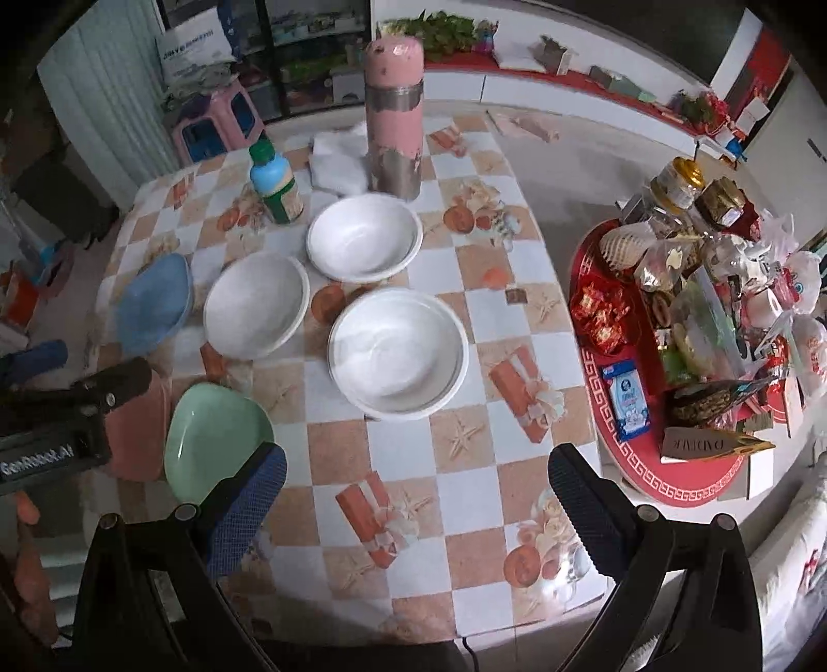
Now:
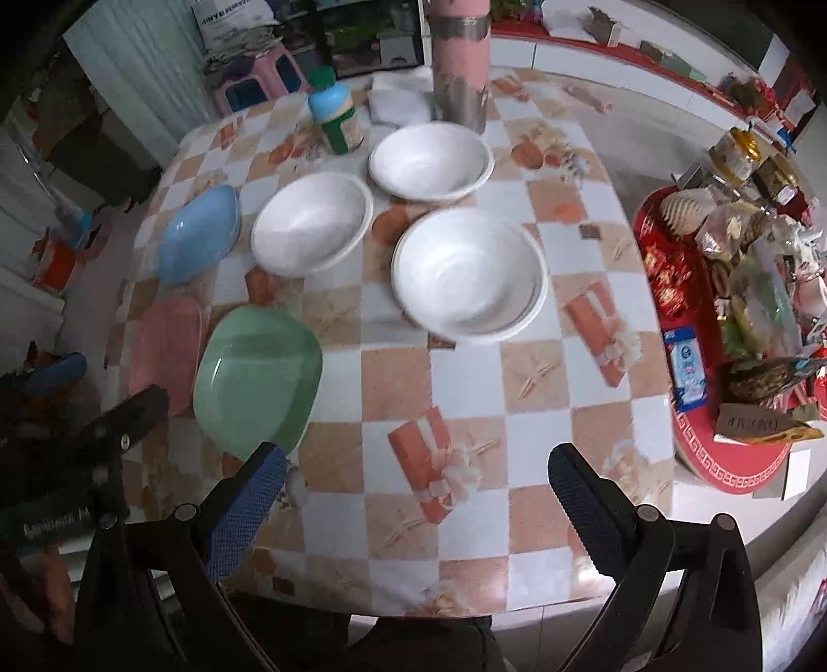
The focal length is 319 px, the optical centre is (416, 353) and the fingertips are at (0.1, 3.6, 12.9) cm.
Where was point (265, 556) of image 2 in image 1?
[242, 601]
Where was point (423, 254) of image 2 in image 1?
[356, 334]
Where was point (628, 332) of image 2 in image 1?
[551, 391]
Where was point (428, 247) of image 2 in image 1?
[360, 328]
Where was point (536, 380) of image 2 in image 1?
[463, 443]
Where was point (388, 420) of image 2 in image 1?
[335, 483]
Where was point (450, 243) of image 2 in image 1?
[380, 323]
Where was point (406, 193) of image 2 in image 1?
[340, 274]
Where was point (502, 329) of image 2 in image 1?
[428, 402]
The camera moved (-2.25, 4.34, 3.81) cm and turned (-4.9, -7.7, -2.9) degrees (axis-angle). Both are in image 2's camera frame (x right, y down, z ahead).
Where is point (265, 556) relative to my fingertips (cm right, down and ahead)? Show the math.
Match in image 1: (242, 601)
Lens distortion: too large to triangulate
Depth ≈ 24.9 cm
Right of the camera ≈ -15.4 cm
Down from the camera ≈ 20.7 cm
Offset = (right, down, depth) - fingertips = (-15.4, 20.7, 24.9) - (0.1, 3.6, 12.9) = (-15.5, 17.1, 12.0) cm
Between the fingers? no
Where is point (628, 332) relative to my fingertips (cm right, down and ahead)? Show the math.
Match in image 1: (551, 391)
Lens distortion: too large to triangulate
Depth ≈ 26.6 cm
Right of the camera ≈ 21.0 cm
Down from the camera ≈ -2.1 cm
Offset = (right, down, depth) - fingertips = (21.0, -2.1, 26.6) - (0.1, 3.6, 12.9) = (20.9, -5.7, 13.7) cm
Between the fingers? no
